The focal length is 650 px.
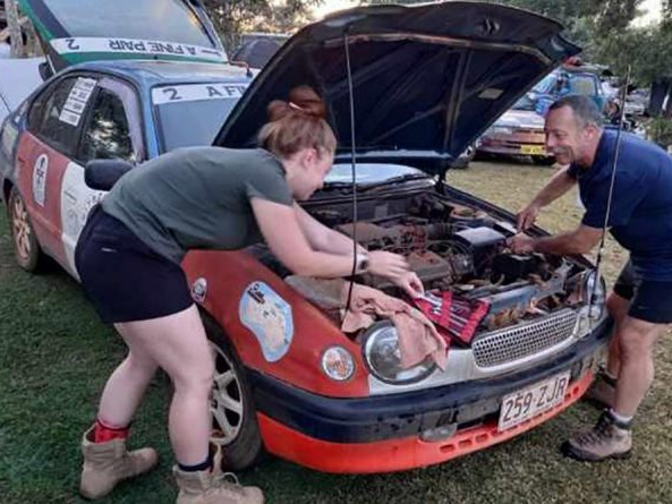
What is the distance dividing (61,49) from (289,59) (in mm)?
3708

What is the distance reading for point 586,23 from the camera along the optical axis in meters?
23.8

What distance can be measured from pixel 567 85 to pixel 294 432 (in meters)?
12.2

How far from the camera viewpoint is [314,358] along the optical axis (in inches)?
81.9

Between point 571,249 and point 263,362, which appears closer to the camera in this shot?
point 263,362

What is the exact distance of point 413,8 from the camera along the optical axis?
6.96 feet

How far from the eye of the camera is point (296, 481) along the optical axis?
99.3 inches

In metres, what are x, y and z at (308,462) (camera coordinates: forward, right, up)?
(2.17, -0.09, -0.70)

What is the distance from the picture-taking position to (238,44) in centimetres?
1573

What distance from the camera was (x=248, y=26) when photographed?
17178 millimetres

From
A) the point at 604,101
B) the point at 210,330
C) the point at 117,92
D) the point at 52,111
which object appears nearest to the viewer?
the point at 210,330

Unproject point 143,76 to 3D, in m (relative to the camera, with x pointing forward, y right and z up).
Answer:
(3.39, -0.99, 0.90)

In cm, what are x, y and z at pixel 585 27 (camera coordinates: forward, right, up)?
(2495, 976, 879)

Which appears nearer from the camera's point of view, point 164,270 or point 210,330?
point 164,270

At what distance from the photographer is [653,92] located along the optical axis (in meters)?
22.7

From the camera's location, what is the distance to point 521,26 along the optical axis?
8.39 ft

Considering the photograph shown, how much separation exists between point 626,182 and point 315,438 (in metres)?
1.54

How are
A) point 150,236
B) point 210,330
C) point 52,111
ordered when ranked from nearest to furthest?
point 150,236 < point 210,330 < point 52,111

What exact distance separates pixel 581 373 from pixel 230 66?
303 cm

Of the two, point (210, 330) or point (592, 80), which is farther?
point (592, 80)

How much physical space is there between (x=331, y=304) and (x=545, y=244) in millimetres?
1141

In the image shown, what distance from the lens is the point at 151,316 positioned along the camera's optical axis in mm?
2046

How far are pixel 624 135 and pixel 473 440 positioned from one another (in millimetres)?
1419
